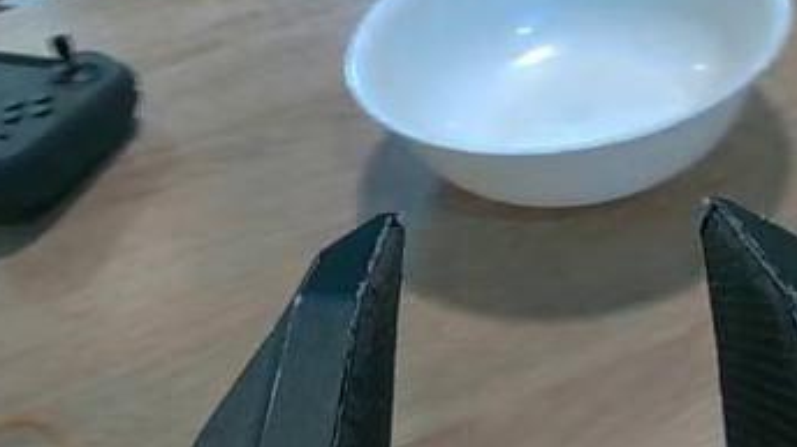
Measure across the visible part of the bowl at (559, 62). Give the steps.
Physical size ≈ 14.2 cm
Edge pixels: (346, 62), (770, 62)
Size in pixels = 770 - 346 = 424 px
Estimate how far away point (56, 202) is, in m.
0.389
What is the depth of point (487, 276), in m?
0.302
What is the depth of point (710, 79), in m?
0.347
